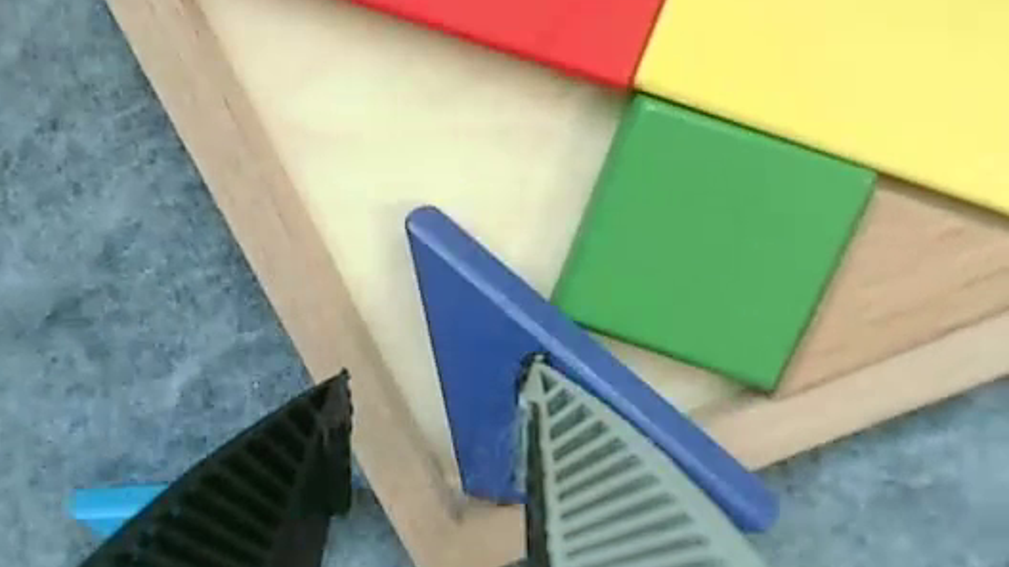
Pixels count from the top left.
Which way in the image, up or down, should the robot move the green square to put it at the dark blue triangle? Down.
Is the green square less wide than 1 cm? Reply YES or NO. NO.
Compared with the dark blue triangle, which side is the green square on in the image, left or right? Right.
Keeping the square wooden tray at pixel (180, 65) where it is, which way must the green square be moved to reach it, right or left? Left.
